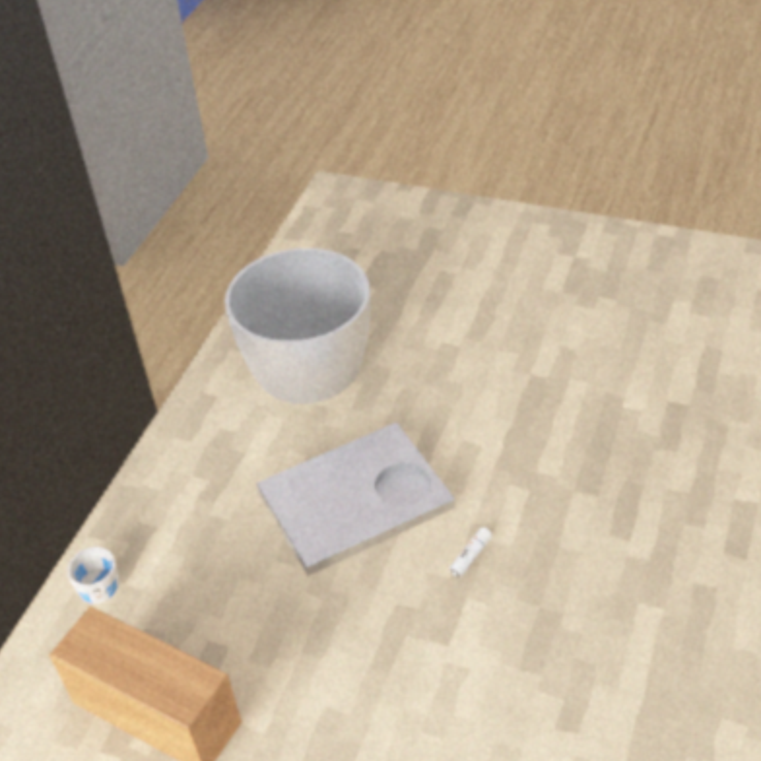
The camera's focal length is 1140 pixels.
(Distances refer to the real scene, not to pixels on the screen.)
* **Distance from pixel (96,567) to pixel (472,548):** 28.8 cm
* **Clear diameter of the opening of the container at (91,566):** 3.3 cm
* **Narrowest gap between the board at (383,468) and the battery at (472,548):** 3.1 cm
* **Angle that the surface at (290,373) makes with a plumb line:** 9 degrees
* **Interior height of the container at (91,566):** 2.2 cm
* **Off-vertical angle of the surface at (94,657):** 90 degrees
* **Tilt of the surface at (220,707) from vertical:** 0 degrees
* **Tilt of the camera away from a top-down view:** 45 degrees
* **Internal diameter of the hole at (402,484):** 4.5 cm
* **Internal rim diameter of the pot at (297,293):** 11.6 cm
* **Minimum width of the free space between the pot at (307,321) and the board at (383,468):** 5.9 cm
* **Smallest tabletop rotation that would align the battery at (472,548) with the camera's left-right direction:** 55 degrees
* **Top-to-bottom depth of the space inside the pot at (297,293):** 8.1 cm
